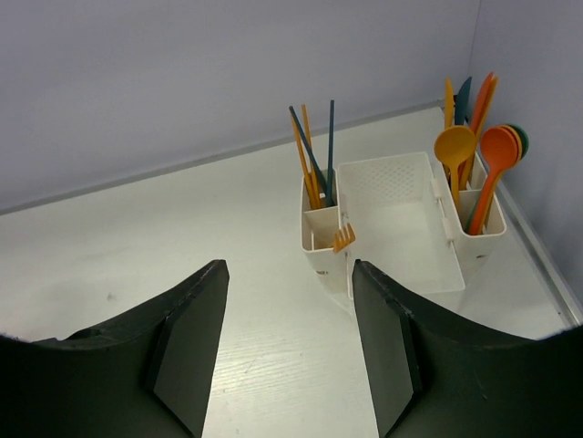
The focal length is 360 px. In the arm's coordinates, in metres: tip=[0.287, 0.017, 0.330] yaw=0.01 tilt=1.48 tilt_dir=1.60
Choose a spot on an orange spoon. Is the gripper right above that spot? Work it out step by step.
Orange spoon: at (501, 151)
Where the gripper would land: (355, 398)
Gap right in the picture ≈ 0.175 m
Gap up in the picture ≈ 0.183 m
Picture right, in the arm's axes = (cos(yaw), sin(yaw)) = (cos(0.01), sin(0.01)) = (1.000, 0.010)
Picture up, in the arm's axes = (-sin(yaw), cos(yaw)) = (-0.010, 1.000)
Move = gap right × picture right + gap up × picture up = 0.175 × (1.000, 0.010) + 0.183 × (-0.010, 1.000) = (0.173, 0.185) m
Goal = tip + move = (0.287, 0.017) + (0.173, 0.185) = (0.460, 0.202) m
Distance to move = √(0.173² + 0.185²) = 0.253 m
Lined up (within 0.02 m)? 0.253 ≥ 0.02, so no
